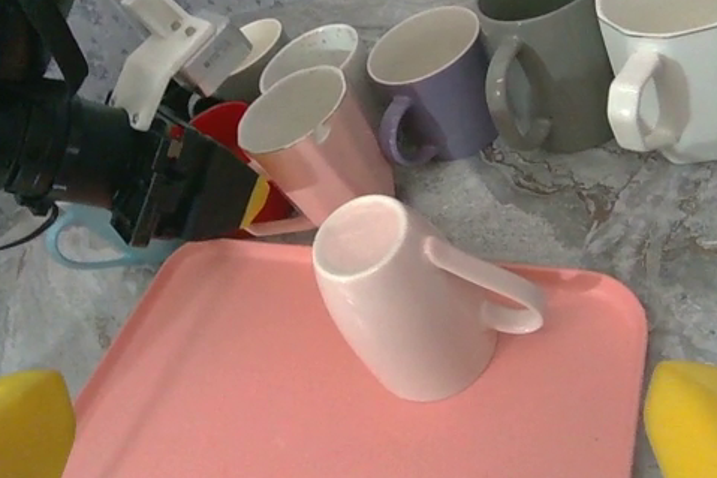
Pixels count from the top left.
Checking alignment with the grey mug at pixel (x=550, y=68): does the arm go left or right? Right.
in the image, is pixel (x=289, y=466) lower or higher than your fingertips Lower.
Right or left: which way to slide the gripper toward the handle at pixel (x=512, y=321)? Right.
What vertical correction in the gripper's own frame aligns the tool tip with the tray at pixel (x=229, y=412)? 23.2cm down.
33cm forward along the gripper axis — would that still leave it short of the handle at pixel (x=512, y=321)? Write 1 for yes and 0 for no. 0
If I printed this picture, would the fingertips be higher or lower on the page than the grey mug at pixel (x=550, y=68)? Lower.
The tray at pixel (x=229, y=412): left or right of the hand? Left.
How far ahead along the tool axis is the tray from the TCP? 20.8cm.
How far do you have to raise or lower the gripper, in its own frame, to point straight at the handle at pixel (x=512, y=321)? 13.2cm down.
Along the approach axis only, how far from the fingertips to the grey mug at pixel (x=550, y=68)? 27.5cm.
